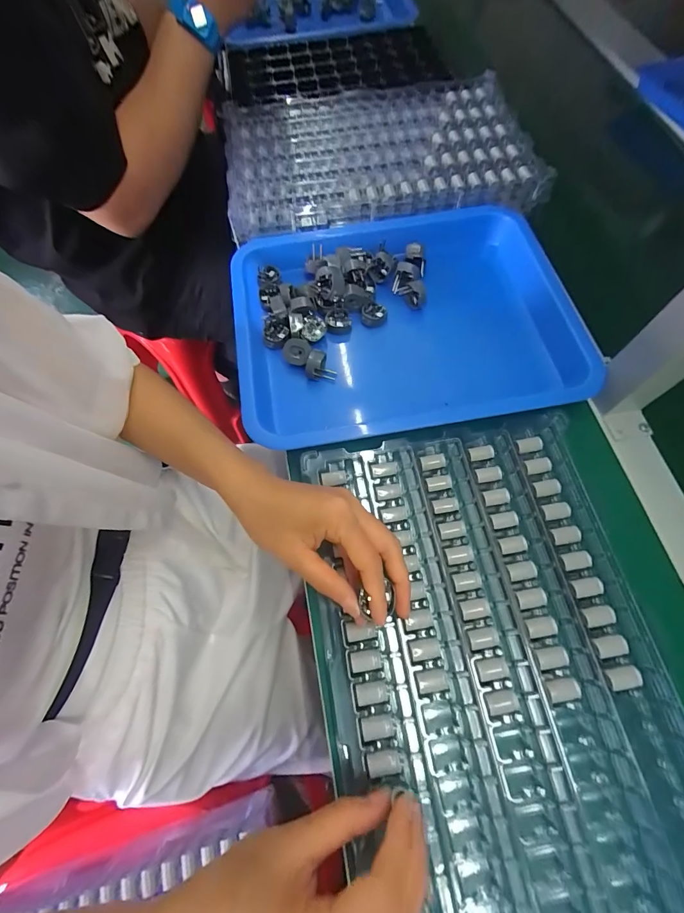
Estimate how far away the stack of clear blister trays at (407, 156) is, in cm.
47.6
